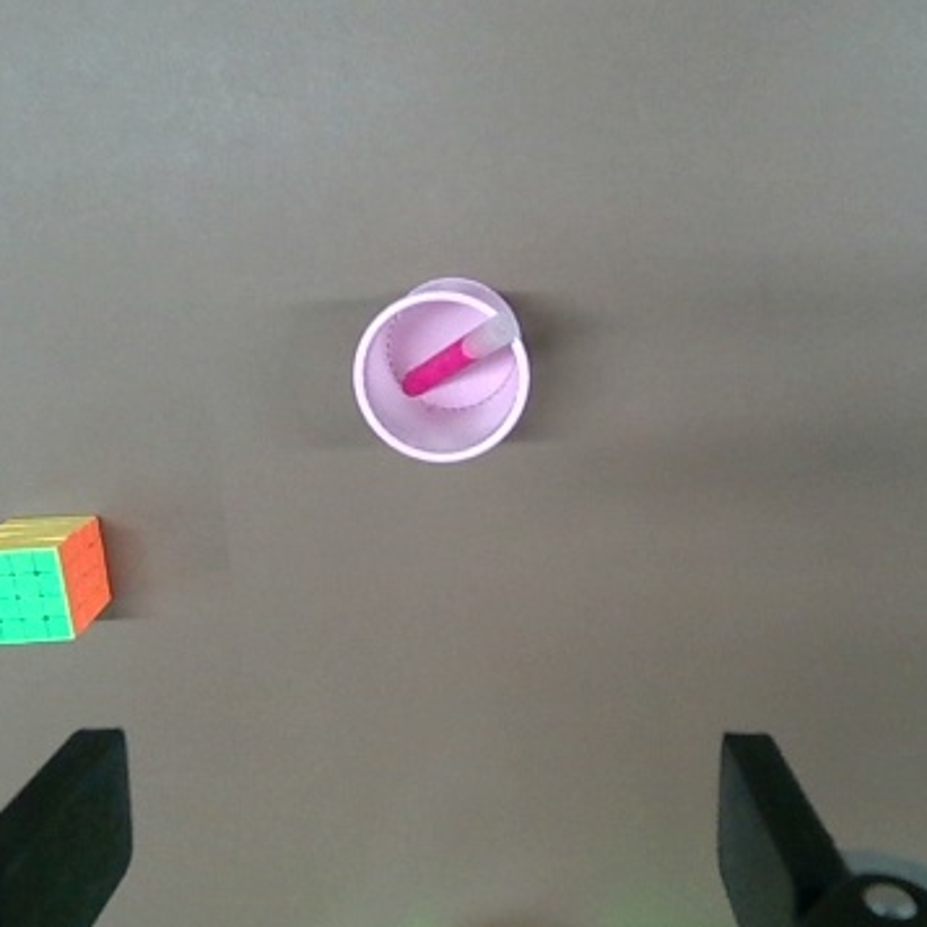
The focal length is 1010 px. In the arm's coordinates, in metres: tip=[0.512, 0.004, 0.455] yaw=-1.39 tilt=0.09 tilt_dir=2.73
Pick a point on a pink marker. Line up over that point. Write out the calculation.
Pink marker: pixel (499, 328)
Going straight down, the gripper lands at: (503, 421)
Error right in the image ≈ -0.001 m
Error up in the image ≈ 0.049 m
Image right, in the arm's axes = (cos(yaw), sin(yaw)) = (cos(-1.39), sin(-1.39)) = (0.180, -0.984)
Image up, in the arm's axes = (-sin(yaw), cos(yaw)) = (0.984, 0.180)
Move = error right * image right + error up * image up = -0.001 * (0.180, -0.984) + 0.049 * (0.984, 0.180) = (0.048, 0.010) m
Target = tip + move = (0.512, 0.004) + (0.048, 0.010) = (0.560, 0.014) m
Length of the move = sqrt(0.048^2 + 0.010^2) = 0.049 m
Lined up before moving (within 0.02 m)? 0.049 >= 0.02, so no
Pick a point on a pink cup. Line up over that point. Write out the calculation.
Pink cup: pixel (466, 416)
Going straight down, the gripper lands at: (503, 421)
Error right in the image ≈ -0.025 m
Error up in the image ≈ -0.008 m
Image right, in the arm's axes = (cos(yaw), sin(yaw)) = (cos(-1.39), sin(-1.39)) = (0.180, -0.984)
Image up, in the arm's axes = (-sin(yaw), cos(yaw)) = (0.984, 0.180)
Move = error right * image right + error up * image up = -0.025 * (0.180, -0.984) + (-0.008) * (0.984, 0.180) = (-0.012, 0.023) m
Target = tip + move = (0.512, 0.004) + (-0.012, 0.023) = (0.500, 0.027) m
Length of the move = sqrt((-0.012)^2 + 0.023^2) = 0.026 m
Lined up before moving (within 0.02 m)? 0.026 >= 0.02, so no
